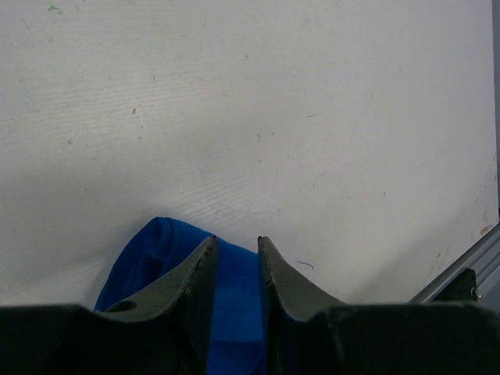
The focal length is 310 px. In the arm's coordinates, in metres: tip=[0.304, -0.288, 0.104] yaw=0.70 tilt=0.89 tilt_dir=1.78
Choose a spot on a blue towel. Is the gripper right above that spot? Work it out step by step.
Blue towel: pixel (167, 240)
Going straight down, the gripper lands at: (179, 213)
Offset right in the image ≈ -0.016 m
Offset up in the image ≈ -0.014 m
Image right, in the arm's axes = (cos(yaw), sin(yaw)) = (cos(0.70), sin(0.70)) = (0.765, 0.644)
Image up, in the arm's axes = (-sin(yaw), cos(yaw)) = (-0.644, 0.765)
Move = offset right * image right + offset up * image up = -0.016 * (0.765, 0.644) + (-0.014) * (-0.644, 0.765) = (-0.003, -0.021) m
Target = tip + move = (0.304, -0.288) + (-0.003, -0.021) = (0.301, -0.309) m
Distance to move = sqrt((-0.003)^2 + (-0.021)^2) = 0.021 m
Lined up (within 0.02 m)? 0.021 >= 0.02, so no
